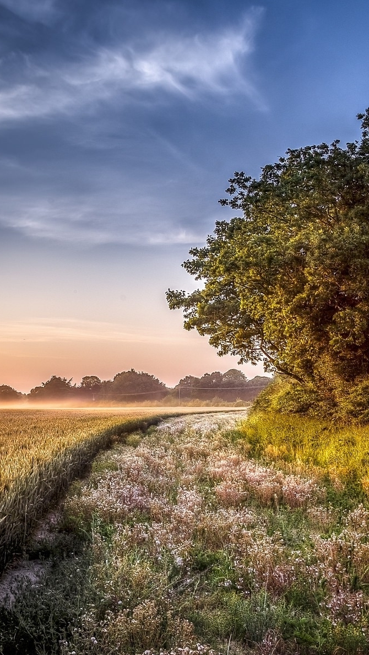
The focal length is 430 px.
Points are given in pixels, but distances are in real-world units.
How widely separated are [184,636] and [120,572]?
1.37 metres

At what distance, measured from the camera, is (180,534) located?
6.74 m

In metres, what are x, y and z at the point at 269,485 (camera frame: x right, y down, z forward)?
(1.86, 3.44, 9.57)

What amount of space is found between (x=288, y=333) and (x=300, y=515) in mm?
9873

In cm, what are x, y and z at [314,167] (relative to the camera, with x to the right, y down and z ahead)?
(538, -664, 1799)

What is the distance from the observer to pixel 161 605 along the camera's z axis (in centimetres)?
460

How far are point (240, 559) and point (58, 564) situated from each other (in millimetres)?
2513

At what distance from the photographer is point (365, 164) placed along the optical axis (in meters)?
16.8

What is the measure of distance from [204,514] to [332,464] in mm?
6044

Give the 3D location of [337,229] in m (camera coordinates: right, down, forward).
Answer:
(5.70, -3.65, 16.15)

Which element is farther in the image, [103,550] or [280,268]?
[280,268]

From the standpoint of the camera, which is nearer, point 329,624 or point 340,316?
point 329,624

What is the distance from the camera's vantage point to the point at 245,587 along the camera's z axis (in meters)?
5.48

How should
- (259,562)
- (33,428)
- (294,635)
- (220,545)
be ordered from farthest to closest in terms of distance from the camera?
1. (33,428)
2. (220,545)
3. (259,562)
4. (294,635)

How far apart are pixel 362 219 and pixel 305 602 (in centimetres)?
1554

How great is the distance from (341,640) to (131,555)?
108 inches

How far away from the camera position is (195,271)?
26.2 metres

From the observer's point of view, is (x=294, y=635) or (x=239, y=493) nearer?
(x=294, y=635)

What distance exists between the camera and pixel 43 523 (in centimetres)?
775

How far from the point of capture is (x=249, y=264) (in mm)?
16258

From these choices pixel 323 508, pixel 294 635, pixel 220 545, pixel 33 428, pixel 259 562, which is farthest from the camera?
pixel 33 428

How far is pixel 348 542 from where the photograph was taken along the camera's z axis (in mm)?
6374

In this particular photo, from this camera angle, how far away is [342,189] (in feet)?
58.4
